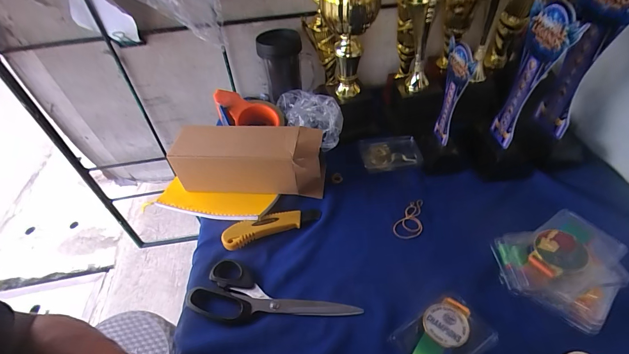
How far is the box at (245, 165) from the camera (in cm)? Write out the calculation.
Edges: (167, 159), (320, 161)
Real size parallel to the image plane ~ 26.1 cm
Size in pixels = sqrt((320 - 167)**2 + (161 - 159)**2) = 153 px
Focal length ~ 310 px
Depth = focal length * real size / size in pixels = 310 * 26.1 / 153 = 52.9 cm
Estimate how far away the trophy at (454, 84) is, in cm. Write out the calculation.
Edges: (464, 43), (445, 146)
Real size parallel to the image plane ~ 17.0 cm
Size in pixels = sqrt((464 - 445)**2 + (146 - 43)**2) = 105 px
Depth = focal length * real size / size in pixels = 310 * 17.0 / 105 = 50.2 cm
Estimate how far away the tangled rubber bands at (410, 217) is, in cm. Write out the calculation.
Edges: (411, 201), (411, 239)
Real size parallel to the image plane ~ 5.8 cm
Size in pixels = 239 - 201 = 38 px
Depth = focal length * real size / size in pixels = 310 * 5.8 / 38 = 47.3 cm
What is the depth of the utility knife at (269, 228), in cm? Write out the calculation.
Edges: (221, 243), (318, 210)
Real size parallel to the image plane ~ 15.9 cm
Size in pixels = sqrt((318 - 221)**2 + (243 - 210)**2) = 102 px
Depth = focal length * real size / size in pixels = 310 * 15.9 / 102 = 48.3 cm
